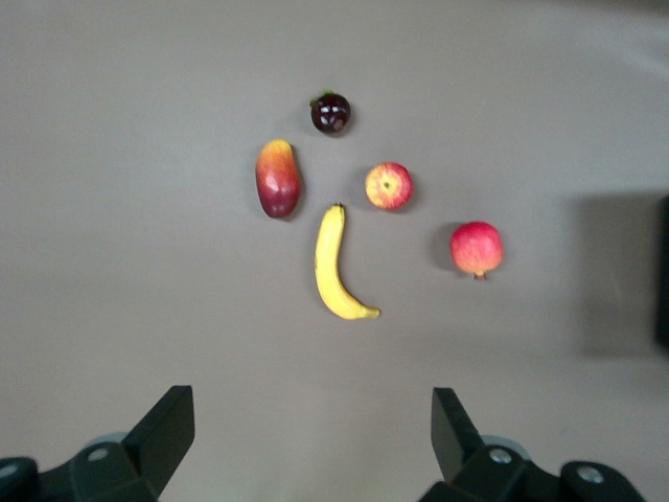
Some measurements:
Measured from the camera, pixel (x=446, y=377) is 66 centimetres away.
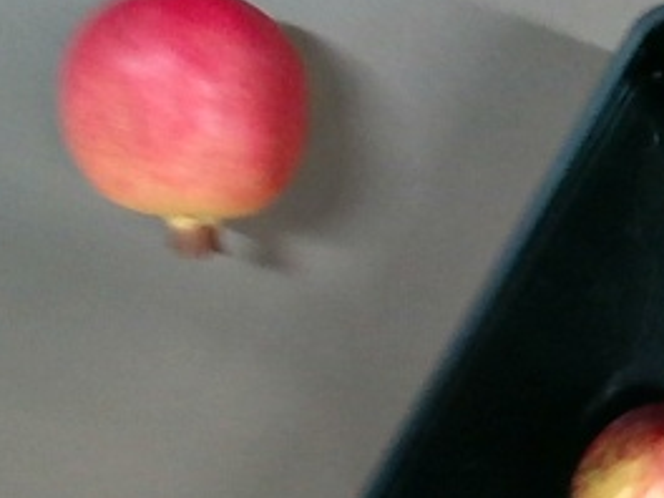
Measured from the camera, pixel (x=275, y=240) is 38 centimetres away.
